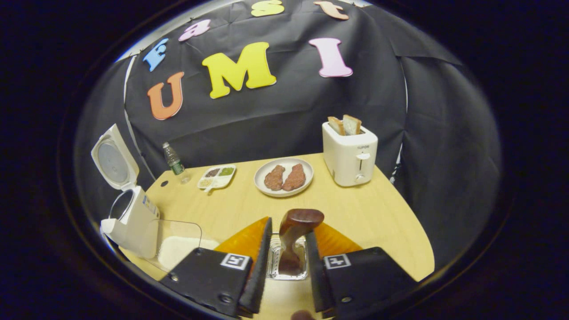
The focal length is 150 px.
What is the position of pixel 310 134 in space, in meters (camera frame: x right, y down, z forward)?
(0.132, -0.163, 0.722)

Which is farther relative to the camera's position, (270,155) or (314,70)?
(270,155)

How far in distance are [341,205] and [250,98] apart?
657 millimetres

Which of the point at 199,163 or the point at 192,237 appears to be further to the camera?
the point at 199,163

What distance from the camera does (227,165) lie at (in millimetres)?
655

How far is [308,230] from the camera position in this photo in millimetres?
106

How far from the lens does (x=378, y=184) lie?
1.277 ft

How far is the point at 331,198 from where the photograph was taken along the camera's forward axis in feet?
1.274

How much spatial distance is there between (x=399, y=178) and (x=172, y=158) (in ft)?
4.501

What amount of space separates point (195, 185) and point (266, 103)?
1.830 ft

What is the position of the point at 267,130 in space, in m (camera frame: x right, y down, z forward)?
(-0.089, -0.188, 0.716)

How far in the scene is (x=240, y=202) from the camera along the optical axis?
42.9 cm

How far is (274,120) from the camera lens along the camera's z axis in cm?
68.9

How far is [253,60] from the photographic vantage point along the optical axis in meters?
0.530

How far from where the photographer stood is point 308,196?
412mm

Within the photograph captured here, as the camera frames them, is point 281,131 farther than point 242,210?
Yes

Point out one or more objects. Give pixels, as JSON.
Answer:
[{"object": "wooden spoon", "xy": [295, 235]}, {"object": "chopstick holder", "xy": [288, 262]}]

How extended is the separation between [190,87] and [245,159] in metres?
0.614
